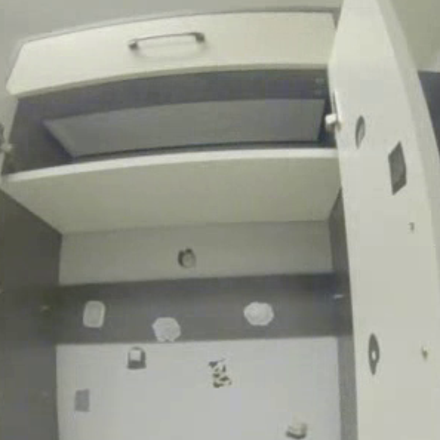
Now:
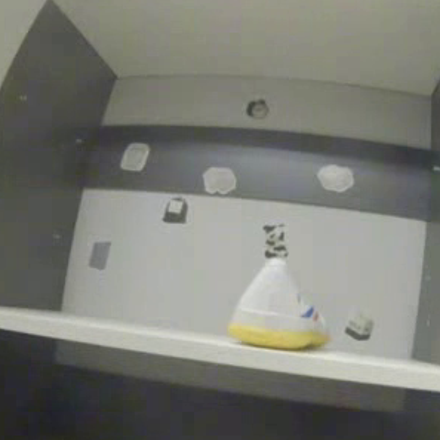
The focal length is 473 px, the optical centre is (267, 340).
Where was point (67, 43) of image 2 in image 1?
[18, 219]
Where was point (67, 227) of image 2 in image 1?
[50, 379]
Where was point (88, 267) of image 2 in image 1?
[74, 411]
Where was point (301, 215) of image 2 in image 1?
[236, 348]
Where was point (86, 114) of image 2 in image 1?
[43, 274]
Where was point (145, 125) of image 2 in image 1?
[96, 283]
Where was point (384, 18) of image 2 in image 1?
[276, 180]
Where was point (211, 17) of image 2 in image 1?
[134, 193]
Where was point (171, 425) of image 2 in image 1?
out of view
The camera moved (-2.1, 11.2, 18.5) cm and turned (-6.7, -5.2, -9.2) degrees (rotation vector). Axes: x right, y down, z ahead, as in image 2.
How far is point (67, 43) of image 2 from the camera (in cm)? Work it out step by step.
In image 1: (18, 219)
Lens distortion: too large to triangulate
Depth ≈ 47.0 cm
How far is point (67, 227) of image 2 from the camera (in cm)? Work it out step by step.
In image 1: (50, 379)
Lens distortion: too large to triangulate
Depth ≈ 62.4 cm
